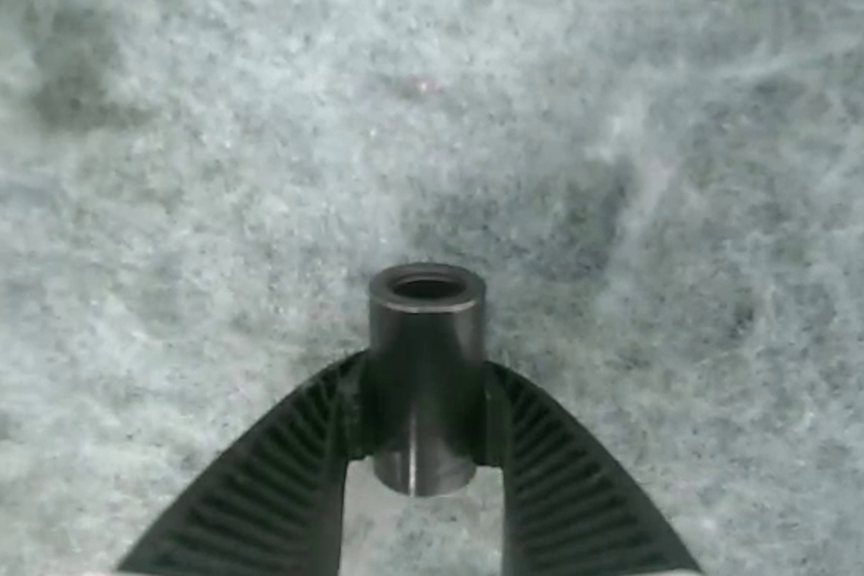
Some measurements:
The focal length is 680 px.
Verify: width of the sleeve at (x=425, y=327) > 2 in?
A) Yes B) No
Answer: B) No
